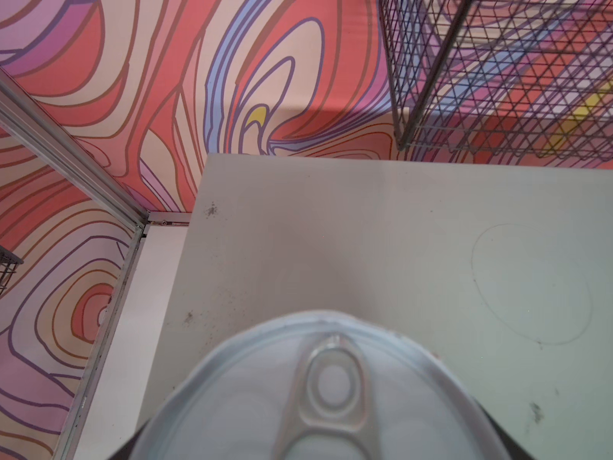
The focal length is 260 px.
With the surface at (176, 327) set to zero depth, the surface at (41, 311) sits at 28.1 cm.
The segment joining the surface at (35, 305) and the surface at (443, 188) has a length of 55.8 cm.
The surface at (443, 188) lies at roughly 15.6 cm from the camera.
The straight-line distance between the surface at (41, 311) and the surface at (534, 58) is 73.3 cm.
Seen from the camera, the surface at (75, 402) lies at a depth of 46.3 cm.
The surface at (35, 305) has a depth from the camera of 39.7 cm.
Seen from the camera, the surface at (197, 299) lies at a depth of 12.9 cm.
